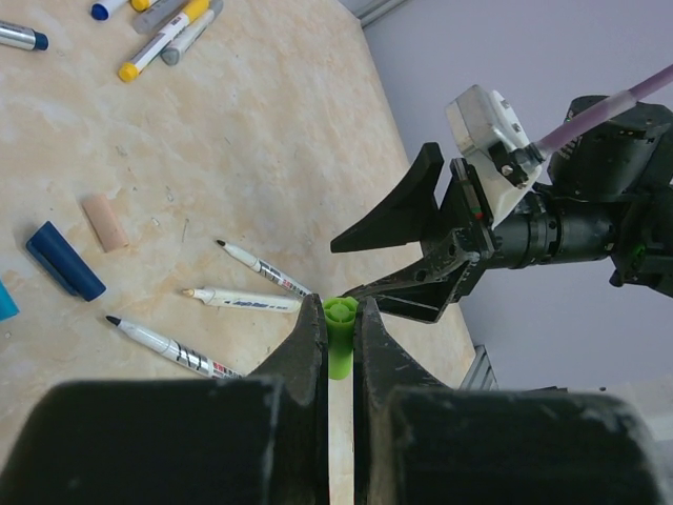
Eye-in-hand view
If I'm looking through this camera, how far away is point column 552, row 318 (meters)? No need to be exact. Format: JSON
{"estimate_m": 0.78}
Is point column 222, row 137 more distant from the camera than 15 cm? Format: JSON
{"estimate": true}
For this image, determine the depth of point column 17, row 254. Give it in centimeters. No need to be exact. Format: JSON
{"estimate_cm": 19}
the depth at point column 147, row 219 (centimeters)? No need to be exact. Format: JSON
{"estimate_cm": 25}
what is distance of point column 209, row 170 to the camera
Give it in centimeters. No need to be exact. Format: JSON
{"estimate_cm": 31}
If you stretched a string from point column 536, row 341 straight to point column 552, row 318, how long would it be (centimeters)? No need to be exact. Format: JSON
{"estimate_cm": 6}
